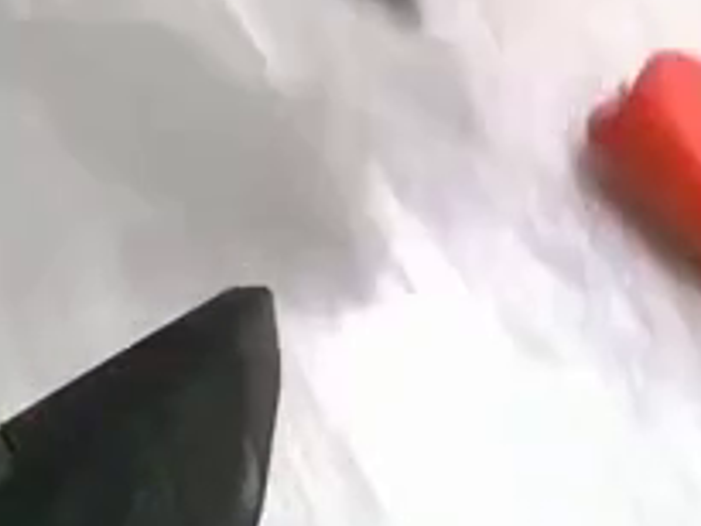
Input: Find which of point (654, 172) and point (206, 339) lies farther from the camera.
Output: Point (654, 172).
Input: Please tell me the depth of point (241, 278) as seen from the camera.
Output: 317 mm.
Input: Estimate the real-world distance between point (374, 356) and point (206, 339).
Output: 216 mm.
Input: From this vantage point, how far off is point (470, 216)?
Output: 322 mm.
